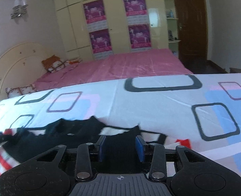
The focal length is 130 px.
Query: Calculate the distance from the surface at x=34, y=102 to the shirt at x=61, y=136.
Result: It's about 0.31 metres.
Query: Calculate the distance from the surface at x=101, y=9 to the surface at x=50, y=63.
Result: It's about 1.31 metres.
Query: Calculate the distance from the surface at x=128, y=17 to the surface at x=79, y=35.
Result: It's about 1.00 metres.
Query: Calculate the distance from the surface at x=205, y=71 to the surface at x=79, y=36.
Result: It's about 2.60 metres.
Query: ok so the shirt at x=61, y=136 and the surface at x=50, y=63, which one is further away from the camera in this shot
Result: The surface at x=50, y=63 is further away.
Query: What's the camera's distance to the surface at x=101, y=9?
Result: About 1.89 metres.
